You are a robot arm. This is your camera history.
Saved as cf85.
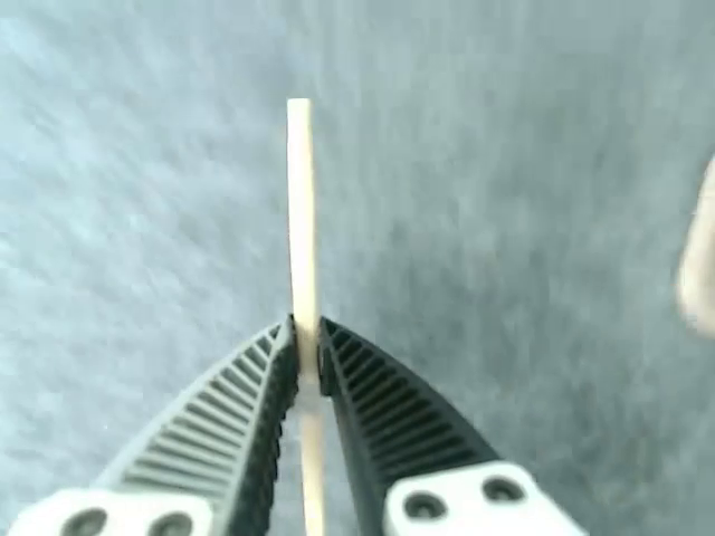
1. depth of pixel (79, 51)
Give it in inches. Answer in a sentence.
The distance from the camera to pixel (79, 51) is 6.9 inches.
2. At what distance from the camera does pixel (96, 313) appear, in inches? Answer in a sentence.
Measured from the camera, pixel (96, 313) is 6.9 inches away.
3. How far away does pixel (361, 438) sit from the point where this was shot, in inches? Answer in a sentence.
The camera sees pixel (361, 438) at a depth of 3.6 inches.
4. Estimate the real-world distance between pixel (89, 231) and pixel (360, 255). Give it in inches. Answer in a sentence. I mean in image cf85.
As the crow flies, pixel (89, 231) to pixel (360, 255) is 3.7 inches.
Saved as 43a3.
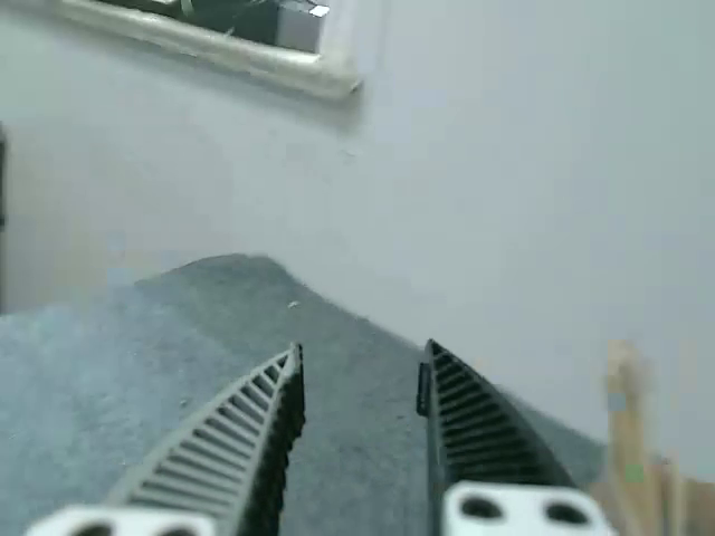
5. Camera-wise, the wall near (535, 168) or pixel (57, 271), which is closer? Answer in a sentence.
When the wall near (535, 168) and pixel (57, 271) are compared by distance to the camera, the closer is the wall near (535, 168).
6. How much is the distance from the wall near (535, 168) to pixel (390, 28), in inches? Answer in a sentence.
The straight-line distance between the wall near (535, 168) and pixel (390, 28) is 7.9 inches.
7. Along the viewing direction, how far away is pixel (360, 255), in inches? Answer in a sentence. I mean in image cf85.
From the lens, pixel (360, 255) is about 6.9 inches away.
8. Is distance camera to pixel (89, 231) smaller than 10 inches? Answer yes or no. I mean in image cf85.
yes
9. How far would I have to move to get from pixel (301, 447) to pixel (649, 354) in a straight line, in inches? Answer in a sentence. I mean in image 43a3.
The straight-line distance between pixel (301, 447) and pixel (649, 354) is 12.5 inches.
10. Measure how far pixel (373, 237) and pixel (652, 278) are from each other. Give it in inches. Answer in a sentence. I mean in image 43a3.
From pixel (373, 237) to pixel (652, 278) it is 10.8 inches.
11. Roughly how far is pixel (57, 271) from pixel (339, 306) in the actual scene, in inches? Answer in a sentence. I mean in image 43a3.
The distance from pixel (57, 271) to pixel (339, 306) is 23.2 inches.
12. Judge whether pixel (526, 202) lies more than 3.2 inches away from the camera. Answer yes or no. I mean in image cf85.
yes
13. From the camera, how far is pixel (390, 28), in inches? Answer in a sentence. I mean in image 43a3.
The depth of pixel (390, 28) is 19.9 inches.
